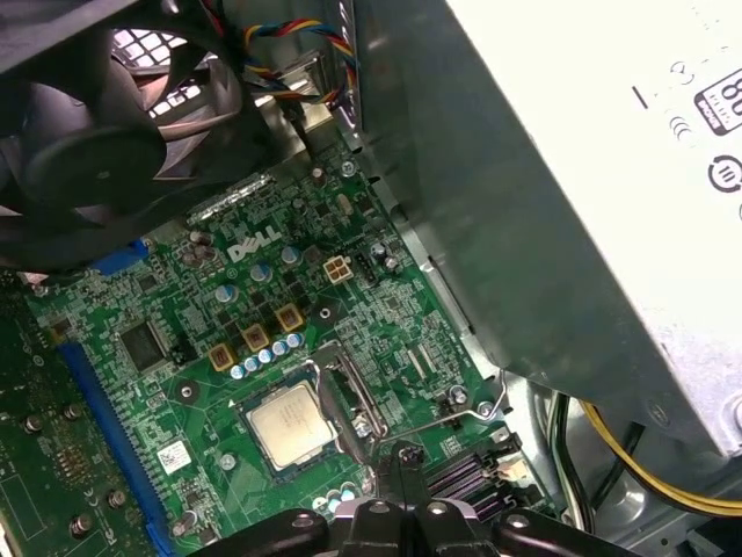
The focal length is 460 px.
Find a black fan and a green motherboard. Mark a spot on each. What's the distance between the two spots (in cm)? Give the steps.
Black fan: at (94, 174), depth ≈ 12.3 cm
Green motherboard: at (199, 337), depth ≈ 21.9 cm
Difference across the image ≈ 5.5 cm
Depth difference = 21.9 - 12.3 = 9.6 cm
Straight-line distance = sqrt(difference across the image^2 + depth difference^2) = sqrt(5.5^2 + 9.6^2) = 11.1 cm
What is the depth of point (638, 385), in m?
0.091
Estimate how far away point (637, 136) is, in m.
0.080
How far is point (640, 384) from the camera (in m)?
0.089
